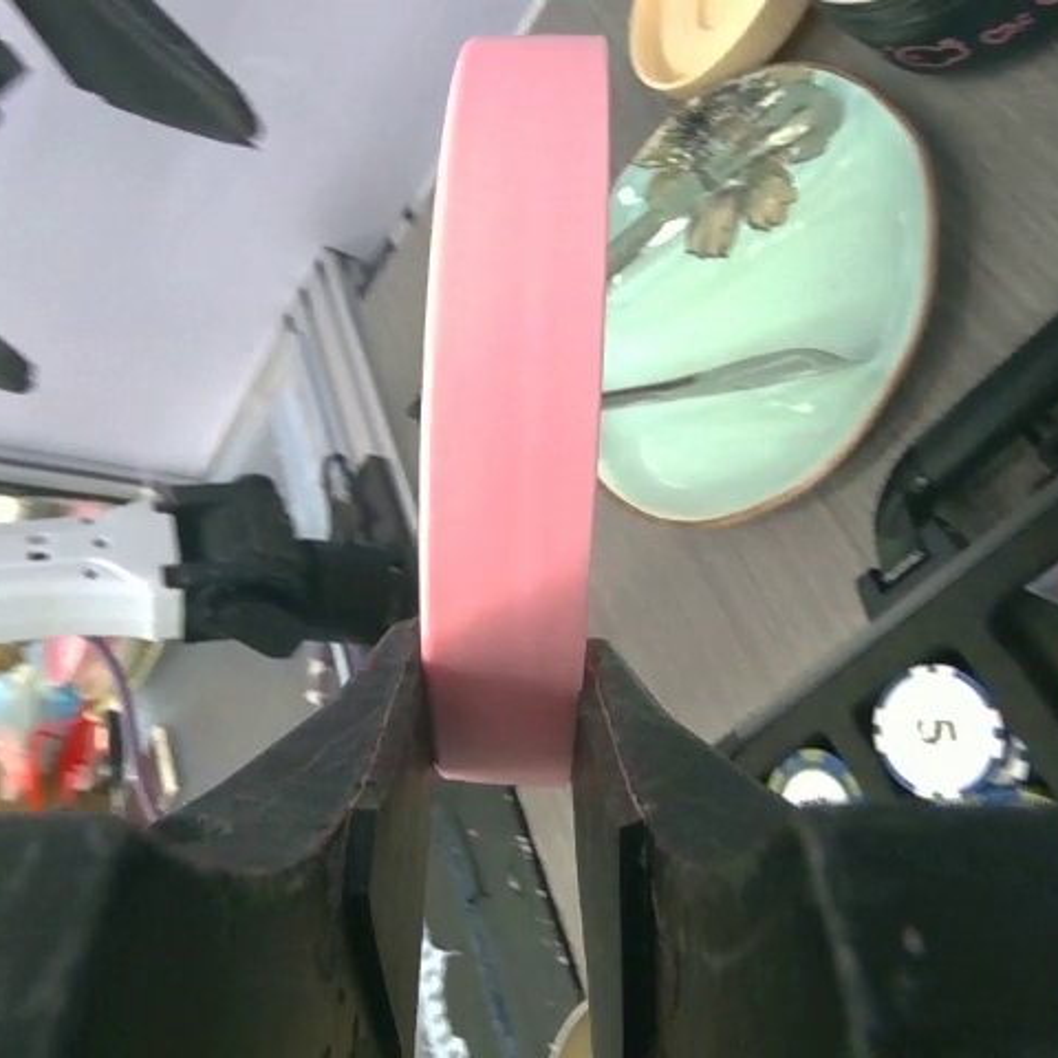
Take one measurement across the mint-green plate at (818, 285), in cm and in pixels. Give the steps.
True size: about 18.8 cm
Edges: (760, 511), (780, 67)
Size in pixels = sqrt((780 - 760)^2 + (511 - 67)^2) = 444 px
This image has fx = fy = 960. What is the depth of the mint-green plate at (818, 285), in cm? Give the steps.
Depth = focal length * true size / size in pixels = 960 * 18.8 / 444 = 40.6 cm
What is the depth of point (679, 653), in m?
0.428
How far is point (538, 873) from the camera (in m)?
0.482
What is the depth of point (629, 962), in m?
0.077
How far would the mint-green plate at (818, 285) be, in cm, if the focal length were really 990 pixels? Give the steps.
Depth = focal length * true size / size in pixels = 990 * 18.8 / 444 = 41.9 cm
